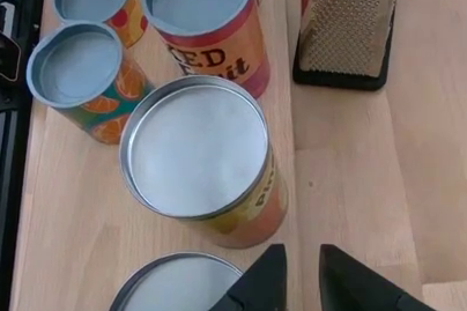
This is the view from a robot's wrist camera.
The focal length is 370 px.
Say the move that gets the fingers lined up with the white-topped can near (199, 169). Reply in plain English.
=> 43 mm left and 10 mm up in the gripper frame.
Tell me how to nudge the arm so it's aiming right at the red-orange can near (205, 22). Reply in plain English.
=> Just 48 mm left and 75 mm up.
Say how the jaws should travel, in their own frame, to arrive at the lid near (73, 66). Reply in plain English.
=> Roughly 141 mm left, 52 mm up and 161 mm forward.
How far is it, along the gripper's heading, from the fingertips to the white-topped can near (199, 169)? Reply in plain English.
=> Approximately 62 mm.
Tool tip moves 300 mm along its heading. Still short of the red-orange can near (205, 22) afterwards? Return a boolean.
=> False
